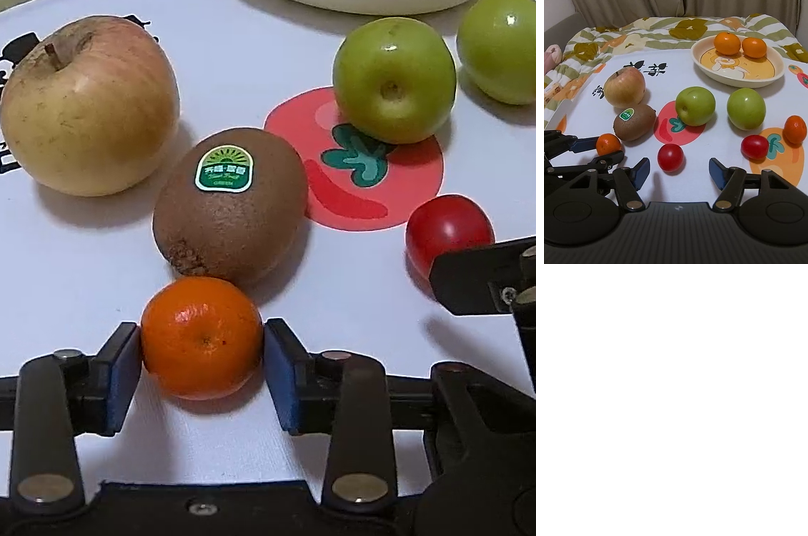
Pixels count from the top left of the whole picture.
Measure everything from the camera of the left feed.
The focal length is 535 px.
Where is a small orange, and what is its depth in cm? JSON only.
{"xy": [201, 337], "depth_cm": 13.9}
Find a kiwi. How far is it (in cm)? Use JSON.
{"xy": [230, 204], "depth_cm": 16.3}
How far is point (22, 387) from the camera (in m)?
0.091
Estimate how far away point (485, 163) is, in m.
0.206
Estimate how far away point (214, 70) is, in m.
0.264
